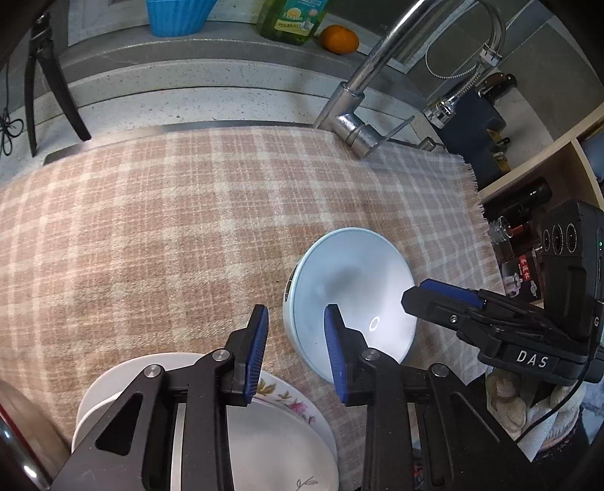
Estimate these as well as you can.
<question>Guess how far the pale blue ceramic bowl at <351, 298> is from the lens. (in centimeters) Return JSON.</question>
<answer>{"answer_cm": 18.8}</answer>
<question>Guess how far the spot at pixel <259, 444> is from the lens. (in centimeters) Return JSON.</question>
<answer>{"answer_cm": 11.7}</answer>
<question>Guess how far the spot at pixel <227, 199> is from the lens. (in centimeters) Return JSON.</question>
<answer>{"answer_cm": 19.5}</answer>
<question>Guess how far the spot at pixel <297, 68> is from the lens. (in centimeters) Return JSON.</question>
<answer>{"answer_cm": 30.0}</answer>
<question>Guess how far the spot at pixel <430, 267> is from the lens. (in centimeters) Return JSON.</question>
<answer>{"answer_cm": 27.7}</answer>
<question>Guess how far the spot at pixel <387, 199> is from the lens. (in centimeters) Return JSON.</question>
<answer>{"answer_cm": 28.4}</answer>
